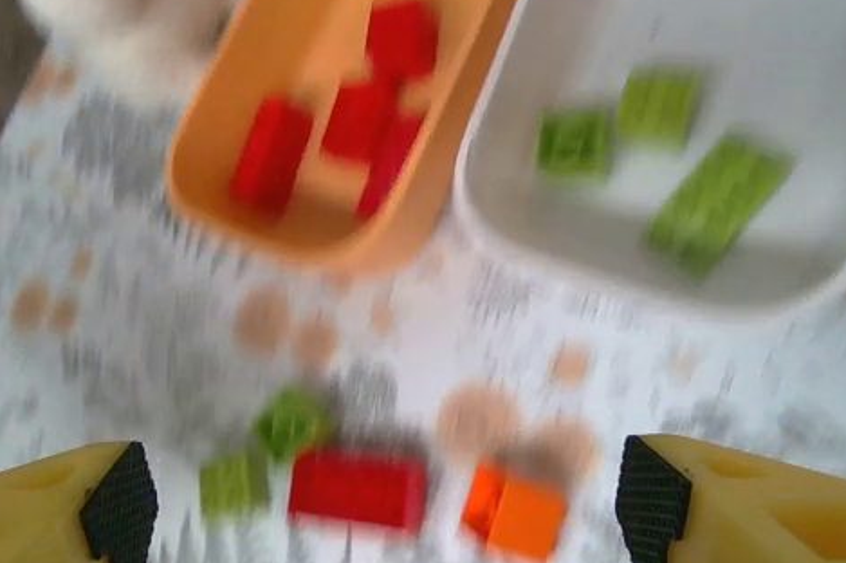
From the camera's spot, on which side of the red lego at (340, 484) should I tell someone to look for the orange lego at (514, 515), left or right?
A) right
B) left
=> A
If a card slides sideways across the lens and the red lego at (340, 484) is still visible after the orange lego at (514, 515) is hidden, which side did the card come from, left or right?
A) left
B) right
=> B
